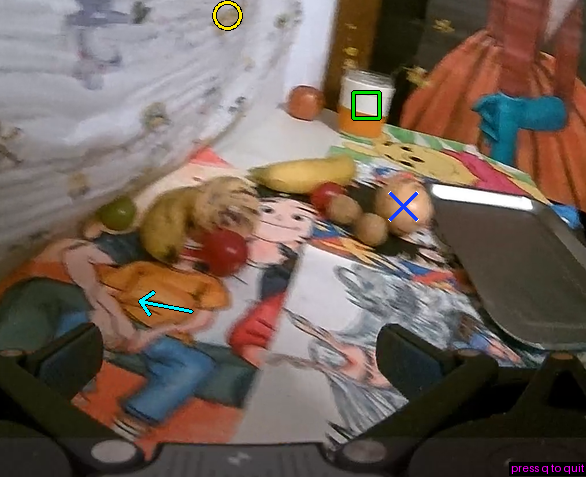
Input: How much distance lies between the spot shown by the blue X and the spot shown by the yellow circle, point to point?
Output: Around 9.0 inches.
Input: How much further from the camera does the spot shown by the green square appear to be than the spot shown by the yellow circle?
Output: Close to 12.6 inches.
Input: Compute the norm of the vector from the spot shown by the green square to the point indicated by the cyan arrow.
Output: Roughly 20.9 inches.
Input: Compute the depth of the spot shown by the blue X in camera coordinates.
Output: 14.6 inches, roughly.
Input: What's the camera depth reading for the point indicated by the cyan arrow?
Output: I'd say 9.2 inches.
